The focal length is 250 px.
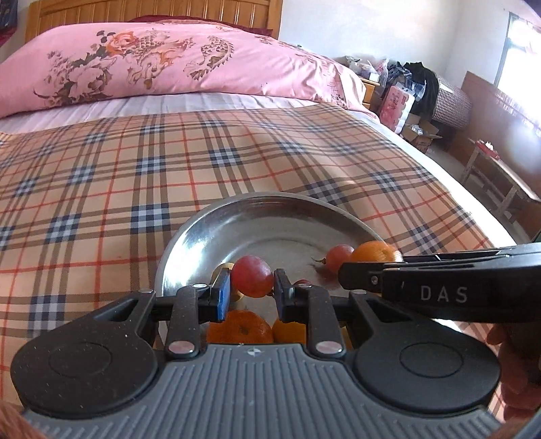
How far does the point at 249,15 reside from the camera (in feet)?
4.67

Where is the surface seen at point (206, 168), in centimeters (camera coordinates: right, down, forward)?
(-6.5, -5.7, 31.0)

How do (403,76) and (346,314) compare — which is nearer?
(346,314)

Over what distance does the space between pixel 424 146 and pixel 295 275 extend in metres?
2.59

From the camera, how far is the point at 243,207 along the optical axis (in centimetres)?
23.3

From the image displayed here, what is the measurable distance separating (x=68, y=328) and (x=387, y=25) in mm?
2892

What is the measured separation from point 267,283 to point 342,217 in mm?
139

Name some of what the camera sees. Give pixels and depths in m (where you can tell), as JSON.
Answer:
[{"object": "pink quilt", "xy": [152, 64], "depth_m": 0.540}, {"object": "plaid cloth", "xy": [135, 176], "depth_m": 0.279}, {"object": "low wooden bench", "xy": [508, 200]}, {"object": "red grape", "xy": [252, 275], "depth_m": 0.141}, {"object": "round steel plate", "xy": [202, 232], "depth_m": 0.205}]

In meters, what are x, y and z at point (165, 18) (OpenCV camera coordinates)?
(-0.596, -1.255, 1.168)

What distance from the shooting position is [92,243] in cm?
19.6

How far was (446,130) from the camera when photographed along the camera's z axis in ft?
7.37

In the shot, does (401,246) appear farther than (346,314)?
Yes

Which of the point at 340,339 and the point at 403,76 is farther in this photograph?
the point at 403,76

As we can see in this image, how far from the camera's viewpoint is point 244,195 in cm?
23.7

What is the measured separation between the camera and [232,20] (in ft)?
4.64

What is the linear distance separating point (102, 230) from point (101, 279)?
56 mm

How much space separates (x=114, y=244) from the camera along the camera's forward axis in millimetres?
201

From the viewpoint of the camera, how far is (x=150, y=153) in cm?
31.5
